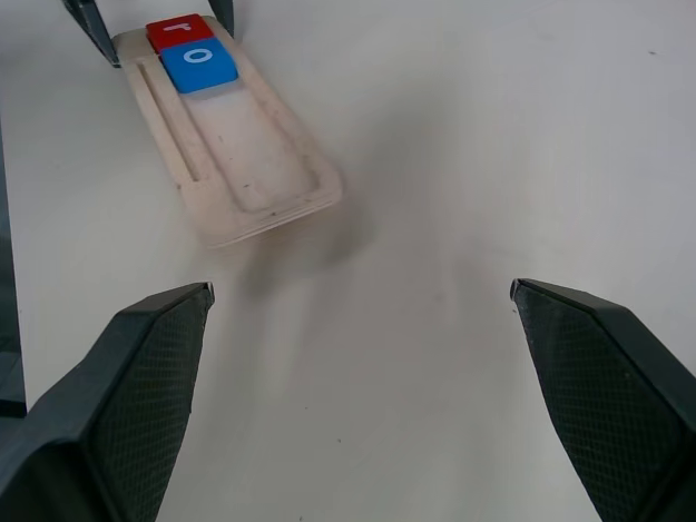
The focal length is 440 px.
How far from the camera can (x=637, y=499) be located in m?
0.062

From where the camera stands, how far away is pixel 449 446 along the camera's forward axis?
0.429ft

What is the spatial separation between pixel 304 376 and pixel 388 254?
59mm

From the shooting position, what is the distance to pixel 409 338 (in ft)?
0.512

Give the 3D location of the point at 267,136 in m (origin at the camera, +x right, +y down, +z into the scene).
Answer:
(-0.037, -0.058, 0.203)

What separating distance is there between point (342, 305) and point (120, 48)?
0.664 feet

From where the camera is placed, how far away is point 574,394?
0.077m

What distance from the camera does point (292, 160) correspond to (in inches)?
7.62

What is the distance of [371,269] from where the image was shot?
0.172 metres

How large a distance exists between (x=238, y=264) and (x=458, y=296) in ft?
0.281

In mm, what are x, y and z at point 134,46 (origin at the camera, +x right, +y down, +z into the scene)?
(-121, -122, 245)

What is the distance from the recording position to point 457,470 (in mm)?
127

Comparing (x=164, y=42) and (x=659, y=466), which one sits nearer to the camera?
(x=659, y=466)

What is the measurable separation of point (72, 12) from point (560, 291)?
0.852 ft

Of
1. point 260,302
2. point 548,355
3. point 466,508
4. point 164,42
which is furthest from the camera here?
point 164,42

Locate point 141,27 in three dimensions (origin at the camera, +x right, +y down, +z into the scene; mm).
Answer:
(-133, -151, 279)

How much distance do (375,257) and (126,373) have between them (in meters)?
0.123

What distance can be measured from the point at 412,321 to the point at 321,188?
68 millimetres

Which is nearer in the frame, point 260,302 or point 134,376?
point 134,376

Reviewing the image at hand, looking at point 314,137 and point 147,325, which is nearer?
point 147,325

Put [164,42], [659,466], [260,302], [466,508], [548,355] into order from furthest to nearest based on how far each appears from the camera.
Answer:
[164,42] → [260,302] → [466,508] → [548,355] → [659,466]

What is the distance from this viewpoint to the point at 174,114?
21.1 centimetres

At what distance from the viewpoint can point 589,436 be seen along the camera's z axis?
0.073 m
